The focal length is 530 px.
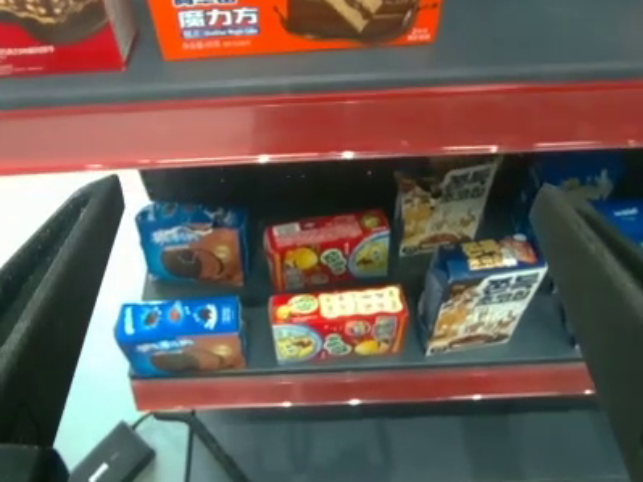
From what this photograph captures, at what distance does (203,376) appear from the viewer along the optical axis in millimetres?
604

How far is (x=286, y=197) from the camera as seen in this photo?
678mm

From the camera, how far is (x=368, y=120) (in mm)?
304

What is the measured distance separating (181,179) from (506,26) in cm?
43.0

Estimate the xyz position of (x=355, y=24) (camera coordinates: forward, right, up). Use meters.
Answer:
(0.307, 0.020, 0.125)

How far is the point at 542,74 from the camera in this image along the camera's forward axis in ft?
1.02

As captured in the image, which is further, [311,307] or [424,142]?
[311,307]

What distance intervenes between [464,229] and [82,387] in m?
0.84

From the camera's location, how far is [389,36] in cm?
31.7

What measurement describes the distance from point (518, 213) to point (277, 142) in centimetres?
48.3

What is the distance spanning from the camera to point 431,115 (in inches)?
12.05

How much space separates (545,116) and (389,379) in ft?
1.28

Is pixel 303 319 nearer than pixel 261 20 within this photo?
No

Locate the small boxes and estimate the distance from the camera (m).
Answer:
(332,295), 0.588 m

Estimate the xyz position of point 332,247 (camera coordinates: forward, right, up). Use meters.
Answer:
(0.627, 0.013, -0.007)

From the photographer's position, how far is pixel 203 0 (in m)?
0.29

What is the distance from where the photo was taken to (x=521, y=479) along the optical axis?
0.92 m
